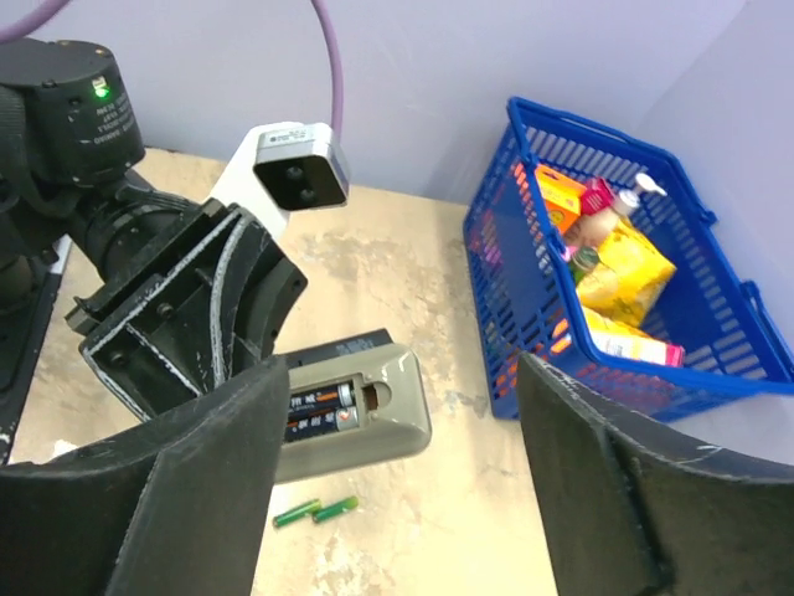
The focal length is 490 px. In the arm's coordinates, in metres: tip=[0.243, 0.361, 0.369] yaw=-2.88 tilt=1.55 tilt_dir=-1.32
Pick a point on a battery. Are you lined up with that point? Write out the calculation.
Battery: at (343, 419)
Where the gripper would land if lowered vertically: (341, 447)
Error right in the picture ≈ -0.003 m
Error up in the picture ≈ 0.010 m
Picture right, in the arm's axes = (cos(yaw), sin(yaw)) = (cos(-2.88), sin(-2.88)) = (-0.966, -0.259)
Picture up, in the arm's axes = (-sin(yaw), cos(yaw)) = (0.259, -0.966)
Move = error right · picture right + error up · picture up = -0.003 · (-0.966, -0.259) + 0.010 · (0.259, -0.966) = (0.005, -0.009) m
Goal = tip + move = (0.243, 0.361) + (0.005, -0.009) = (0.248, 0.352) m
Length of the move = √(0.005² + (-0.009)²) = 0.010 m
Lined up (within 0.02 m)? 0.010 < 0.02, so yes
